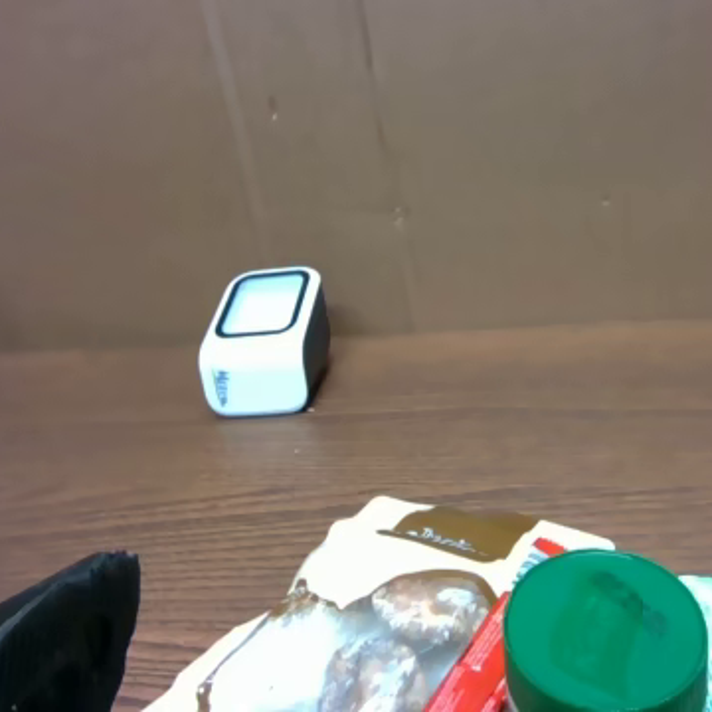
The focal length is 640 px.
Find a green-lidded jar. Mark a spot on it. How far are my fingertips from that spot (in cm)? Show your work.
Where the fingertips would meet: at (445, 589), depth ≈ 9.5 cm
Green-lidded jar: at (604, 616), depth ≈ 20.9 cm
Ahead = object depth − fingertip depth = 20.9 − 9.5 = 11.4 cm
Right of the fingertips ≈ 5.2 cm
Down from the fingertips ≈ 5.1 cm
Straight-line distance = √(ahead² + right² + down²) = √(11.4² + 5.2² + 5.1²) = 13.5 cm
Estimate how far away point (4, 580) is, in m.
0.388
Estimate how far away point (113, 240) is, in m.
0.680
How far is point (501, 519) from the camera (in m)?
0.365
